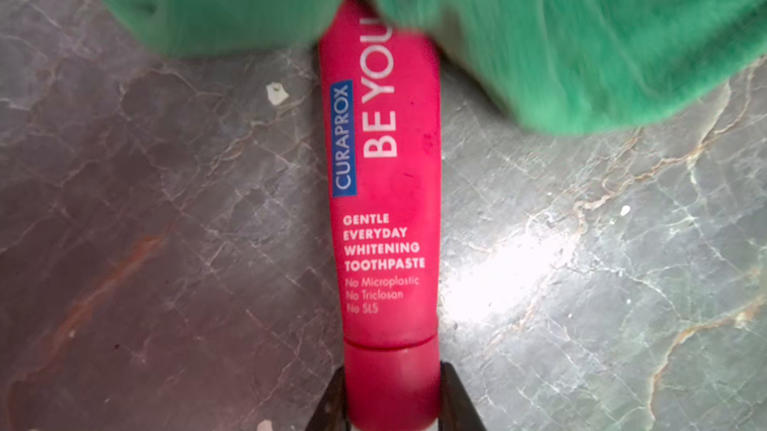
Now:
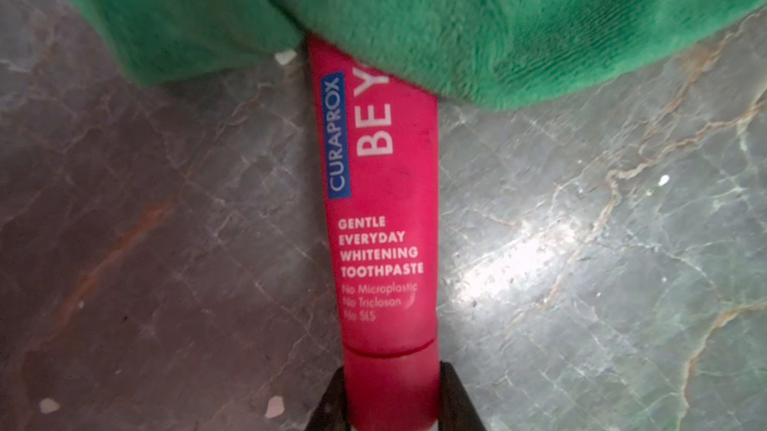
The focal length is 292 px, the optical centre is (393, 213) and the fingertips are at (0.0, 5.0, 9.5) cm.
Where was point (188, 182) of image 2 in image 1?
[182, 214]
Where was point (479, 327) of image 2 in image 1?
[461, 348]
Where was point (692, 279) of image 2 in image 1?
[653, 300]
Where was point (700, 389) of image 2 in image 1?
[665, 402]
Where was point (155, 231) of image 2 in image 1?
[149, 260]
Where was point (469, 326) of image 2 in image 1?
[451, 347]
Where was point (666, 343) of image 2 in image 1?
[632, 360]
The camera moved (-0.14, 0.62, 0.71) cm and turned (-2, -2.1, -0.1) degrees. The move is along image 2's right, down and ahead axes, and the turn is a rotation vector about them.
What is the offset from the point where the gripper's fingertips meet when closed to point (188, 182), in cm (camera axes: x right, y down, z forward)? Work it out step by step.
In image 1: (182, 214)
Lens distortion: small, but non-square pixels can throw off triangulation
Depth ≈ 9.8 cm
Right of the camera = (x − centre x) × depth / focal length = (188 − 393) × 9.8 / 292 = -6.9 cm
Down from the camera = (y − centre y) × depth / focal length = (182 − 213) × 9.8 / 292 = -1.0 cm
Offset = (right, down, depth) − fingertips = (-6.9, -1.0, 9.8) − (0.0, 5.0, 9.5) = (-6.9, -6.0, 0.3) cm
Between the fingers? no
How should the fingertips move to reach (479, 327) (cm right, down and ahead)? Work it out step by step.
In image 1: (461, 348)
Lens distortion: small, but non-square pixels can throw off triangulation
Depth ≈ 10.6 cm
Right of the camera ≈ 3.1 cm
Down from the camera ≈ 3.9 cm
Offset = (right, down, depth) − fingertips = (3.1, 3.9, 10.6) − (0.0, 5.0, 9.5) = (3.1, -1.1, 1.1) cm
Between the fingers? maybe
